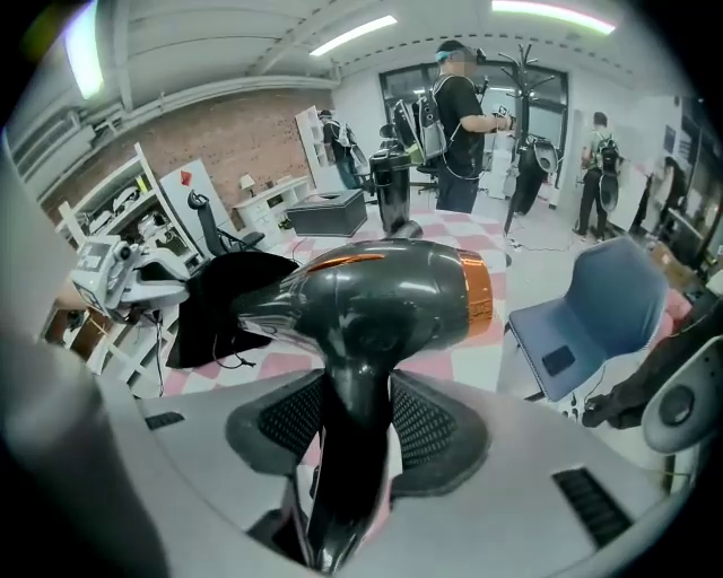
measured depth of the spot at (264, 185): 251.4 cm
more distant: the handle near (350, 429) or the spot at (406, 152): the spot at (406, 152)
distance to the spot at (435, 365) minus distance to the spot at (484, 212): -188.1 cm
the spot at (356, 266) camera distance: 10.0 cm
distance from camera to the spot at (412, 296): 9.5 cm
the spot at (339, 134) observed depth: 228.6 cm
